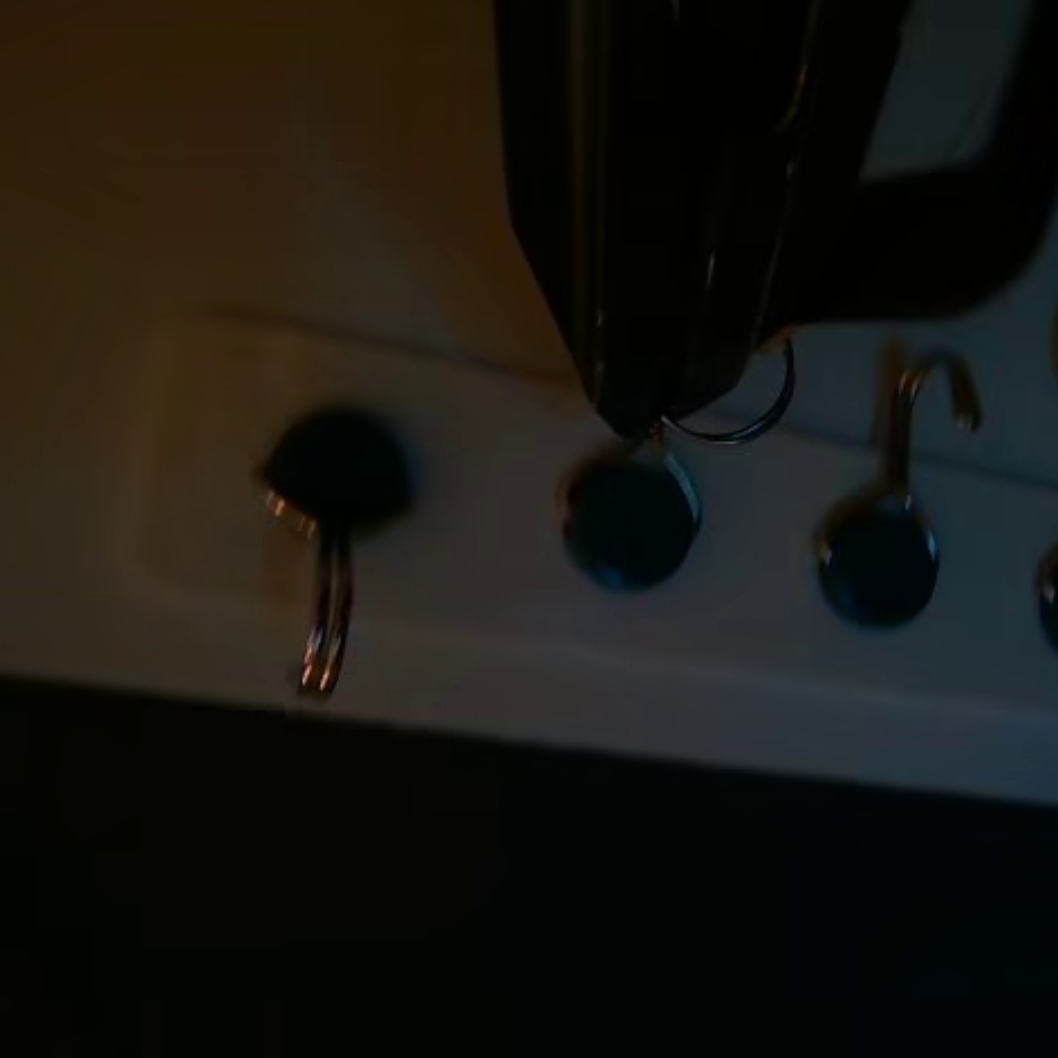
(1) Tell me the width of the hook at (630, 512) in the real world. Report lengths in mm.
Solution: Something like 23 mm.
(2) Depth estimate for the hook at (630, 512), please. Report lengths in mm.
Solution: Depth: 146 mm.
